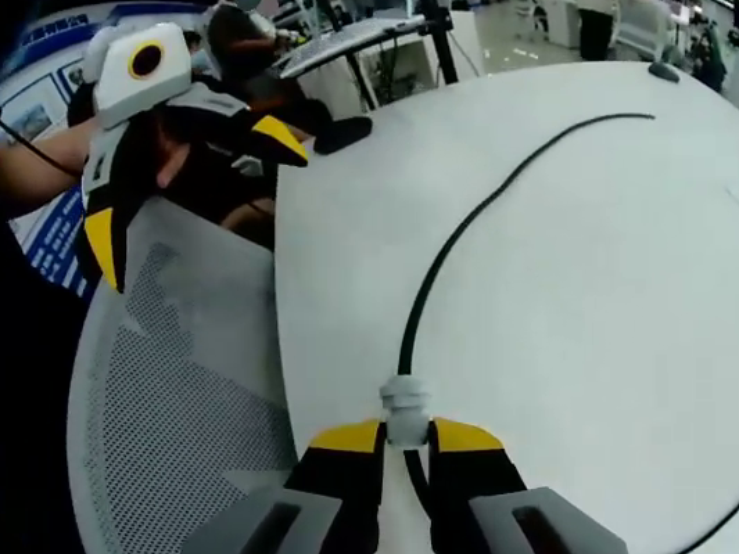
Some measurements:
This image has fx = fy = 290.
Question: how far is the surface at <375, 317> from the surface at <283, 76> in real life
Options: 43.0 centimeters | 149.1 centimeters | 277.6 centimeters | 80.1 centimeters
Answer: 43.0 centimeters

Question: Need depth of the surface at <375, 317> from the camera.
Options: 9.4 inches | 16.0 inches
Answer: 9.4 inches

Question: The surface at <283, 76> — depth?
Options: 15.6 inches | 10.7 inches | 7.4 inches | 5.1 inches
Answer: 15.6 inches

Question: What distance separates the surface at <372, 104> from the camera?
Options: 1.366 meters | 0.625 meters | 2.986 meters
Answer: 1.366 meters

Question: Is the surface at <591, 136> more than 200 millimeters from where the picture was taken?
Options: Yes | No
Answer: Yes

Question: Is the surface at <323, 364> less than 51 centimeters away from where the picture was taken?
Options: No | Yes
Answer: Yes

